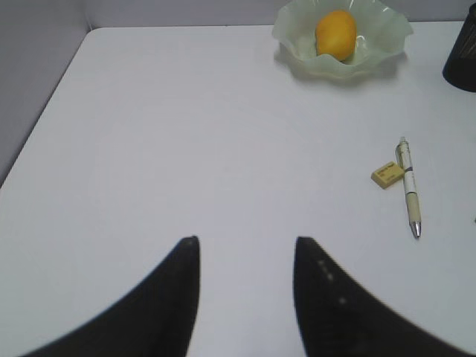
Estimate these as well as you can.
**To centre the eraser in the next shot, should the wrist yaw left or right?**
right

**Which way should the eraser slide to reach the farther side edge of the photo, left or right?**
left

